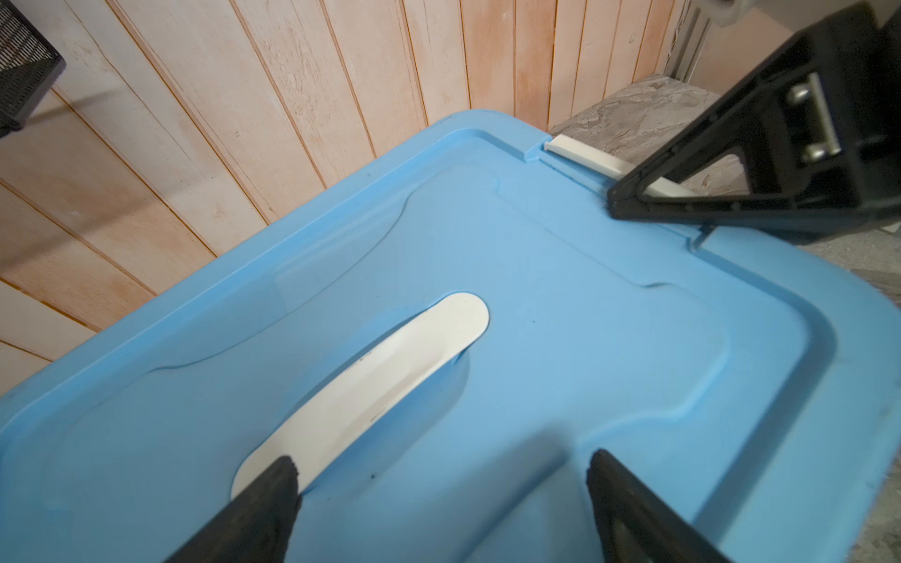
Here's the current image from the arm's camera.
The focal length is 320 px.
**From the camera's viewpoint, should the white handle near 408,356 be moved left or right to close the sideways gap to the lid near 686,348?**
Right

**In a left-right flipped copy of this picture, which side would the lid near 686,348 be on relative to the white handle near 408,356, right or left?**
Left

